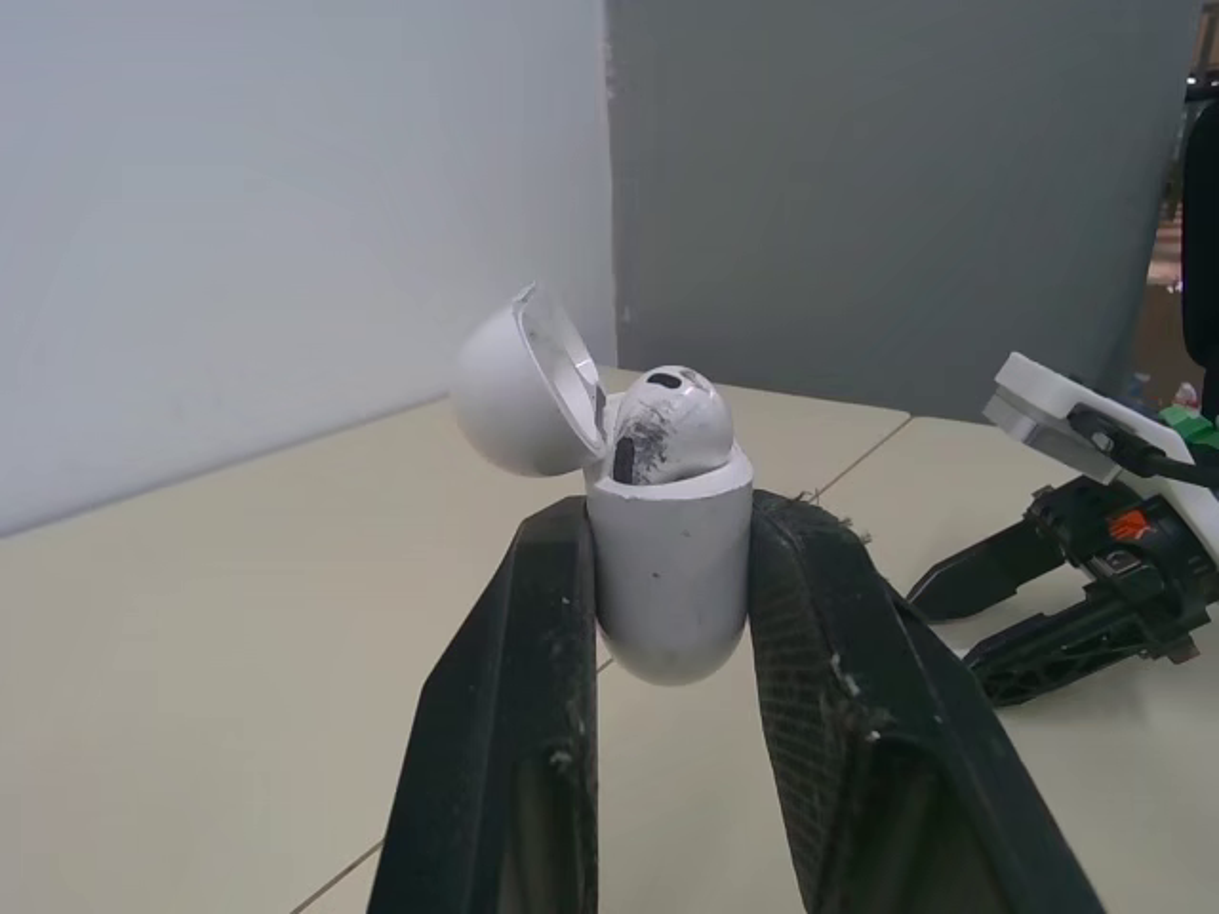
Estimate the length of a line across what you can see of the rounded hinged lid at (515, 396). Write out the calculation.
Actual span ~ 1.7 cm
Edge pixels: (459, 425), (591, 359)
Span in the image = sqrt((591 - 459)**2 + (425 - 359)**2) = 148 px
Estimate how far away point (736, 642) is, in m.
0.090
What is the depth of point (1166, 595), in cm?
24.4
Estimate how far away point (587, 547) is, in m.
0.082
